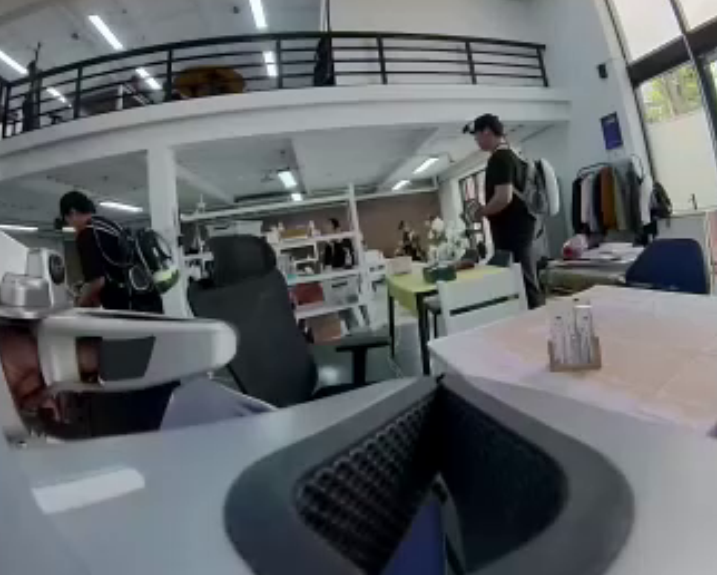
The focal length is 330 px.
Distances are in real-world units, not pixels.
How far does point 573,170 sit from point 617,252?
1885 millimetres

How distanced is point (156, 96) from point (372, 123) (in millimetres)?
2793

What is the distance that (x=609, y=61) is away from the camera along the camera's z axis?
272.6 centimetres

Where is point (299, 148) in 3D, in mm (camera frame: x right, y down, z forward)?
(-883, -1892, 4498)

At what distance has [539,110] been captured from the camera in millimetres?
3654

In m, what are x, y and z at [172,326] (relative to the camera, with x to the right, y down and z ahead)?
(-0.099, 0.023, 0.179)

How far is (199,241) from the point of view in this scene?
13.196ft

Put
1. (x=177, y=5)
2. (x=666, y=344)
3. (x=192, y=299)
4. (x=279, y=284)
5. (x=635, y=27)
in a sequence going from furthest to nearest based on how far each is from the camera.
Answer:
(x=177, y=5) > (x=635, y=27) > (x=279, y=284) > (x=192, y=299) > (x=666, y=344)

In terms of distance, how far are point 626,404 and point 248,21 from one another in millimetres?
6385

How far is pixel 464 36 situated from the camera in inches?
141.77

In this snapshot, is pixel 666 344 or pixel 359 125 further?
pixel 359 125

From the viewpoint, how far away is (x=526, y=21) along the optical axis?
12.198ft

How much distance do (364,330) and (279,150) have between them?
2899 mm

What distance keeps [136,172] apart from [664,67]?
6.948 meters

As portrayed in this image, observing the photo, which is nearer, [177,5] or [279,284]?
[279,284]

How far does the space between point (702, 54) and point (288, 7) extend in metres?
5.726

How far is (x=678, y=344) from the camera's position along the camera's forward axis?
491 millimetres

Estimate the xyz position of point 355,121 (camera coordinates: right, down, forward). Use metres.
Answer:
(-0.099, -1.820, 3.477)

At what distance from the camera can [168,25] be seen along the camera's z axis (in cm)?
417.4

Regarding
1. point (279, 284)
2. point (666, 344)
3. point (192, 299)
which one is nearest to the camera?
point (666, 344)

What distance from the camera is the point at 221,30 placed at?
4589mm

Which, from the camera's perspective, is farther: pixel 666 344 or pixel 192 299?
pixel 192 299

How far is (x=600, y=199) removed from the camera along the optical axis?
317.0cm
